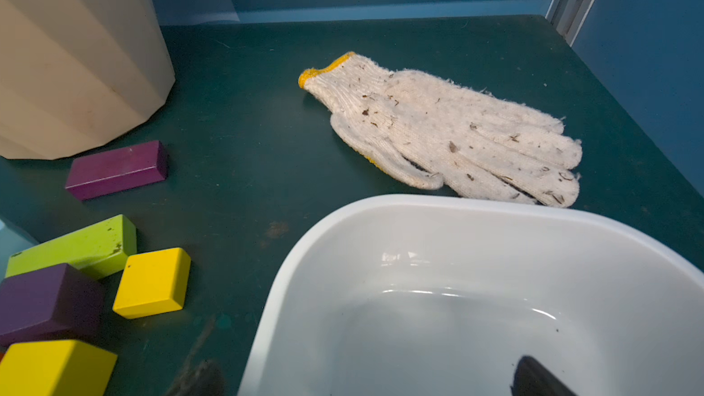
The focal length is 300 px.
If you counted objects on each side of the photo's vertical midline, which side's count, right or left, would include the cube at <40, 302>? Left
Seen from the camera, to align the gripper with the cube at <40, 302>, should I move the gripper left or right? Left
